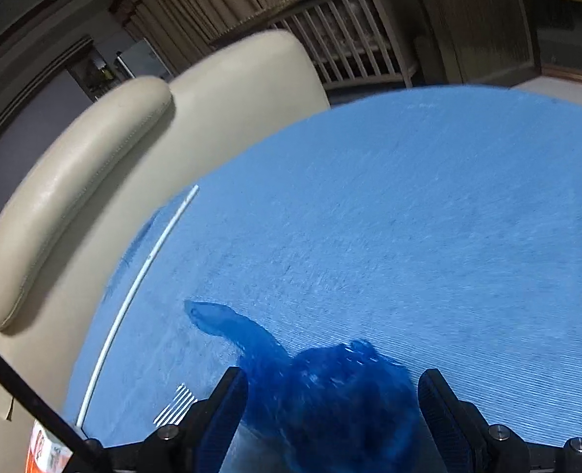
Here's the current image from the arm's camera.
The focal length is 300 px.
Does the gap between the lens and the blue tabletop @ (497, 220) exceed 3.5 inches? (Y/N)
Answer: Y
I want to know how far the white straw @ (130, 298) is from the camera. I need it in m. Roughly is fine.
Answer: 0.38 meters
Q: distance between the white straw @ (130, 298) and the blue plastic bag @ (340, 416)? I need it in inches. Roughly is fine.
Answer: 15 inches
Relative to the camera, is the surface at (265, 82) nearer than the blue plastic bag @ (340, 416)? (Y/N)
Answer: N
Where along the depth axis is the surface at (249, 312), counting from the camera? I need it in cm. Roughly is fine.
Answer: 24 centimeters
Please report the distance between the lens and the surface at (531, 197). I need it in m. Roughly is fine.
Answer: 0.18 meters
